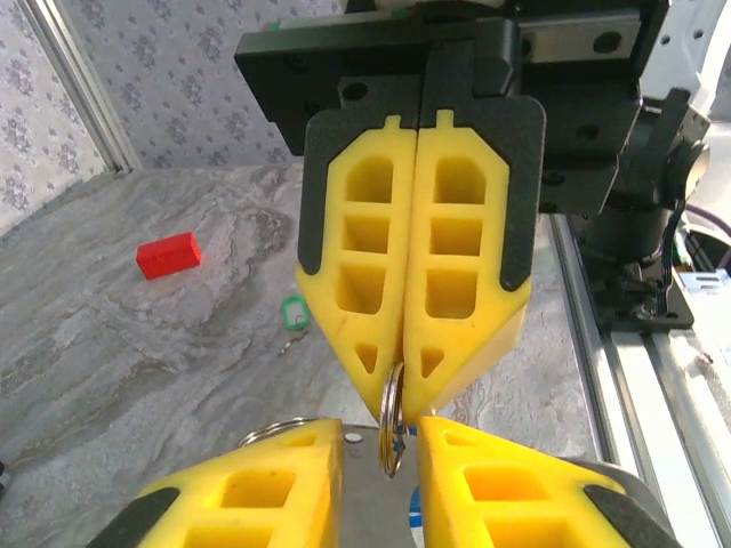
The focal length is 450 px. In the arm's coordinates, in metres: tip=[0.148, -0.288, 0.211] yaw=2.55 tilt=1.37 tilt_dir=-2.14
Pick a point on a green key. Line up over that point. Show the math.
Green key: at (295, 314)
Spot straight below the gripper: (377, 443)
Offset right in the image ≈ -0.100 m
Offset up in the image ≈ 0.255 m
Image right, in the arm's axes = (cos(yaw), sin(yaw)) = (cos(2.55), sin(2.55)) = (-0.830, 0.558)
Image up, in the arm's axes = (-sin(yaw), cos(yaw)) = (-0.558, -0.830)
Move = offset right · image right + offset up · image up = -0.100 · (-0.830, 0.558) + 0.255 · (-0.558, -0.830) = (-0.059, -0.267) m
Target = tip + move = (0.148, -0.288) + (-0.059, -0.267) = (0.089, -0.555) m
Distance to move = √((-0.059)² + (-0.267)²) = 0.273 m
Lined up before the move (within 0.02 m)? 0.273 ≥ 0.02, so no
